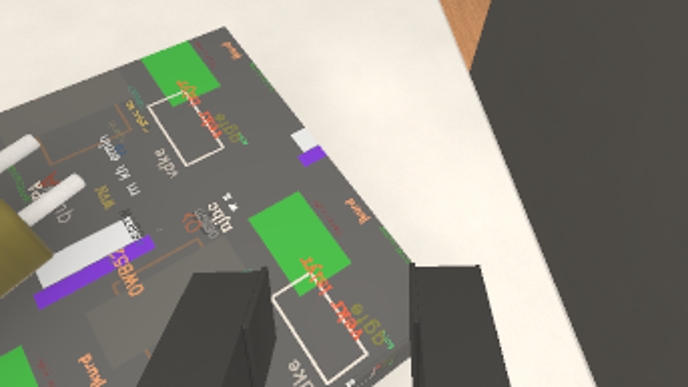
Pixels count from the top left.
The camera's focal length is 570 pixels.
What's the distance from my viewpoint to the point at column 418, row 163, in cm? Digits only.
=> 20.9
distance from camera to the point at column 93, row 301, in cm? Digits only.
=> 15.5
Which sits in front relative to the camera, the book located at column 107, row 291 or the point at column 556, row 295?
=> book located at column 107, row 291
